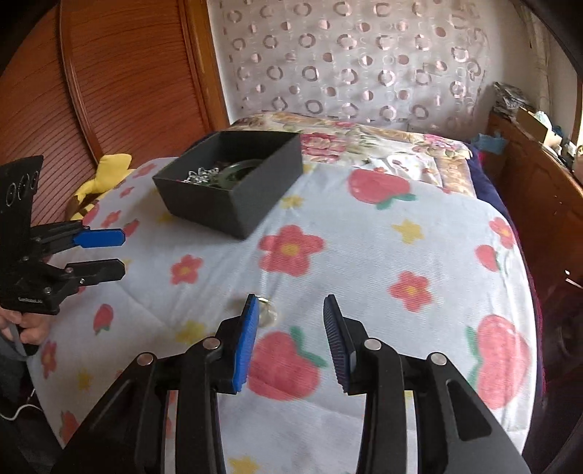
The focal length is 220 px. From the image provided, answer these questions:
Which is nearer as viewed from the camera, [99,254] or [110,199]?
[99,254]

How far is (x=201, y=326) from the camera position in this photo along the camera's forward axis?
15.4 centimetres

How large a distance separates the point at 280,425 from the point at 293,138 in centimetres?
25.4

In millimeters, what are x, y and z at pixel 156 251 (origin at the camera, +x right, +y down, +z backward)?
(-146, 6, -214)

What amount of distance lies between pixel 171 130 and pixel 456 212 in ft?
3.989

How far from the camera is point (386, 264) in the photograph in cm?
17.4

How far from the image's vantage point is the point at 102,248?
0.761 feet

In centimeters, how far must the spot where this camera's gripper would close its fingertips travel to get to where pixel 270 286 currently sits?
4.7

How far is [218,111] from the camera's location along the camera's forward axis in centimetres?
185.3

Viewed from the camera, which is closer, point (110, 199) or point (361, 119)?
point (110, 199)

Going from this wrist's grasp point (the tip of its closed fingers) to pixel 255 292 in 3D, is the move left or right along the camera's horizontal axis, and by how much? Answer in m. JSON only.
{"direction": "left", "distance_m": 0.028}

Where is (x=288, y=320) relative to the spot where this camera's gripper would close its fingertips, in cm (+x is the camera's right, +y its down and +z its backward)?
(-0.3, 1.6, -2.3)

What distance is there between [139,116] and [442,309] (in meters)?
1.172

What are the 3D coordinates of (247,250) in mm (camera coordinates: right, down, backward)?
(-39, 4, -201)

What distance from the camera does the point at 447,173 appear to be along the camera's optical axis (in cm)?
73.0

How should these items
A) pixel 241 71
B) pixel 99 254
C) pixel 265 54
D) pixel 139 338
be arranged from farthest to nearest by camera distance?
1. pixel 241 71
2. pixel 265 54
3. pixel 99 254
4. pixel 139 338

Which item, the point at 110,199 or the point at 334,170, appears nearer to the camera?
the point at 334,170

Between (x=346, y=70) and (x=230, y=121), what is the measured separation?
1322 mm

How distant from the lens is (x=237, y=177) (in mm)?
271

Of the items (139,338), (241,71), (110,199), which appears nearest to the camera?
(139,338)

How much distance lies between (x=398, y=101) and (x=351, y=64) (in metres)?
0.494

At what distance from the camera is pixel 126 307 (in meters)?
0.168

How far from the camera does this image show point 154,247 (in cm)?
21.9

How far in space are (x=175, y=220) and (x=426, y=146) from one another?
3.726 feet

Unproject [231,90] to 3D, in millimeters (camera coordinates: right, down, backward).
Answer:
(-588, -1554, -1797)

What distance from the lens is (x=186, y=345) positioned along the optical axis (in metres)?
0.143

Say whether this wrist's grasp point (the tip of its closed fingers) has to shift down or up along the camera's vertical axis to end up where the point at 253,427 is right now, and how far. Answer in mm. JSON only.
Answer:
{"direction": "down", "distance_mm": 75}
